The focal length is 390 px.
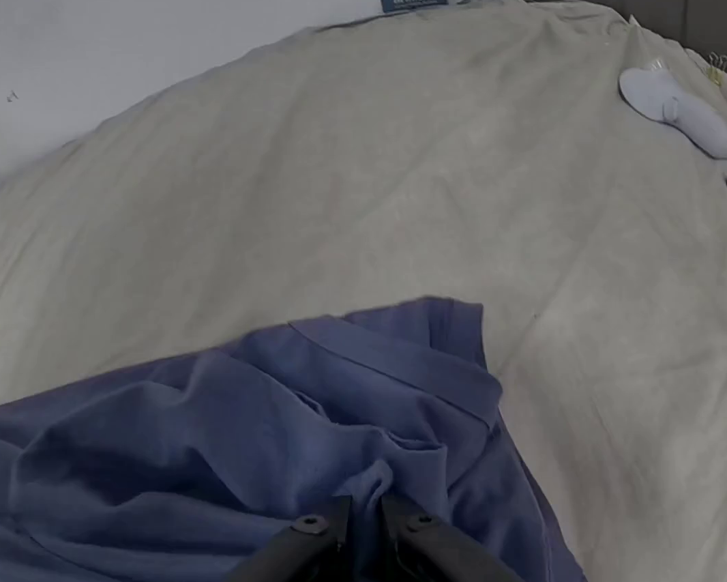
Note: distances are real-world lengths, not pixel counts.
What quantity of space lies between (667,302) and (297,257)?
0.213 metres

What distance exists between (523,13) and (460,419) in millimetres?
708

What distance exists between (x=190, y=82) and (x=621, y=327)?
1.008 meters

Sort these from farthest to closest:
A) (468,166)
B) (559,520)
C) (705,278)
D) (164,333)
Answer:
1. (468,166)
2. (164,333)
3. (705,278)
4. (559,520)

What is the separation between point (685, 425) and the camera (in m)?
0.121

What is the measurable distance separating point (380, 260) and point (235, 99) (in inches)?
16.81

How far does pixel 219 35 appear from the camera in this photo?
0.890 m

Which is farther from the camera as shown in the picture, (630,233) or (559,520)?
(630,233)

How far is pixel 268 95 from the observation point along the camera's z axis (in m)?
0.470

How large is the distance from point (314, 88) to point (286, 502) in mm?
456

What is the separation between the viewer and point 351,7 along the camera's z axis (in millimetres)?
880

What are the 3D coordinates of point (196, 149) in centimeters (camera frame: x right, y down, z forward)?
(-19.2, -16.6, 40.6)

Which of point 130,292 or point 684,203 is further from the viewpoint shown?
point 130,292

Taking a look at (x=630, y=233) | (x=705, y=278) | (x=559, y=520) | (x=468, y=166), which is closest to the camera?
(x=559, y=520)

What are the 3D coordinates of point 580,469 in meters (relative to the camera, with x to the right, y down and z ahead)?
(0.086, 0.069, 0.126)

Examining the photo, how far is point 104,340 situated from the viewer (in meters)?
0.238

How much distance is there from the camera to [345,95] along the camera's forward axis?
1.298 ft

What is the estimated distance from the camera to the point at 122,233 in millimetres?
327

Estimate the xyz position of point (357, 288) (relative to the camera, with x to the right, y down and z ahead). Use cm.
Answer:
(-0.4, -0.1, 21.2)

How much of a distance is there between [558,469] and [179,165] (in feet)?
1.433

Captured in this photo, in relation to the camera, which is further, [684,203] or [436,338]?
[684,203]

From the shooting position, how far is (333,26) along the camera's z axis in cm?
85.7

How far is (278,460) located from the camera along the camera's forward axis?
0.408 ft
